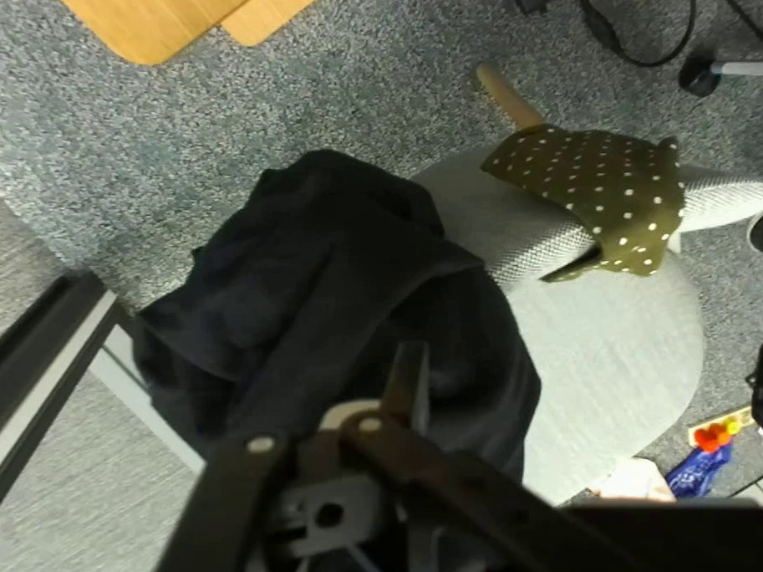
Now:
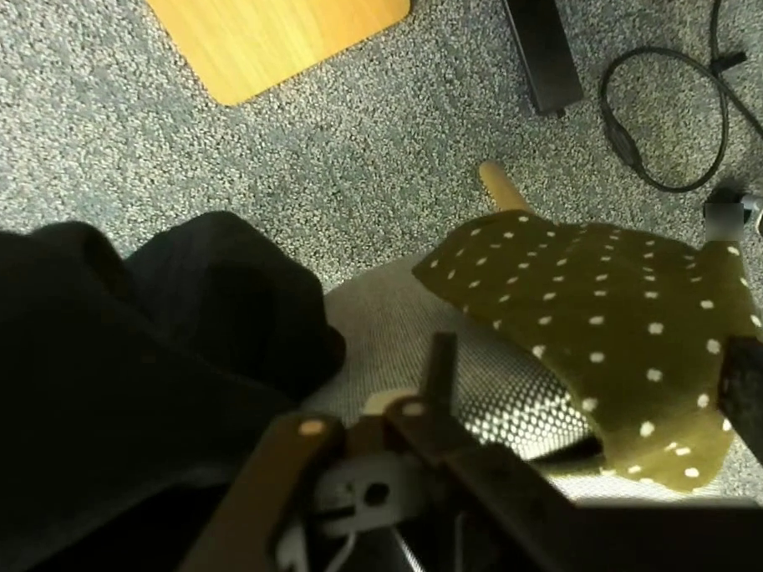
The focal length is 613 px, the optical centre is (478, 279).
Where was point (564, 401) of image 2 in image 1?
[580, 230]
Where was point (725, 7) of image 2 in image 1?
out of view
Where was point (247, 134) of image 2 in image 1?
[271, 69]
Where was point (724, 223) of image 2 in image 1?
[698, 89]
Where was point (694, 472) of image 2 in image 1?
[649, 261]
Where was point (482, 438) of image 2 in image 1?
[543, 252]
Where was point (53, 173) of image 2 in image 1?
[114, 129]
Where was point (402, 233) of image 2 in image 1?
[416, 139]
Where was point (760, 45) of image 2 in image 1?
out of view
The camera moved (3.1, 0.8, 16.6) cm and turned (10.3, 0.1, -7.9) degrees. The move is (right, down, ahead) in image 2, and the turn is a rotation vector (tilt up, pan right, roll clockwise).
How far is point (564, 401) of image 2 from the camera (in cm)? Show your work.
Same point in image 1: (580, 230)
Lens distortion: small
Without the rotation = (580, 230) rotated by (-10.3, -0.1, 7.9) degrees = (577, 355)
Parallax in y = 355 - 401 = -46 px
Pixels from centre = 355 - 279 = 76 px
Depth = (focal length * move down - pixels from centre * move ahead) / parallax = (613 * 0.8 - 76 * 16.6) / (-46) = (490.4 - 1261.6) / (-46) = -771.2 / (-46) = 16.8 cm
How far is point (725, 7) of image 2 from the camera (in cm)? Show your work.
Same point in image 1: out of view, so can't triangulate
Depth ~ 98.2 cm
